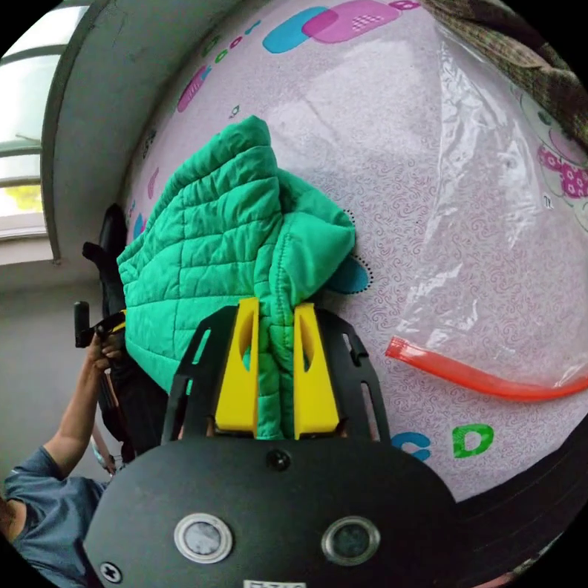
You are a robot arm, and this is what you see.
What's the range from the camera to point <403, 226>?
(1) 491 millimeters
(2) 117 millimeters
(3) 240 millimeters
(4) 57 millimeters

2

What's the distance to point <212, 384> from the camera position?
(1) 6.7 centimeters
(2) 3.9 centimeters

1

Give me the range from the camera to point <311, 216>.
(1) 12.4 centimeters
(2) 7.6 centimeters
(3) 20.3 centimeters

1

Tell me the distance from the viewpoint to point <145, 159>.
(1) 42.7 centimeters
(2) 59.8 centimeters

1

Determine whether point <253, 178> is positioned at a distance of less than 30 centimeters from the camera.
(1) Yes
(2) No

1

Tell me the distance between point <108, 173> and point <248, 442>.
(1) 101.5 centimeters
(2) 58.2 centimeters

1

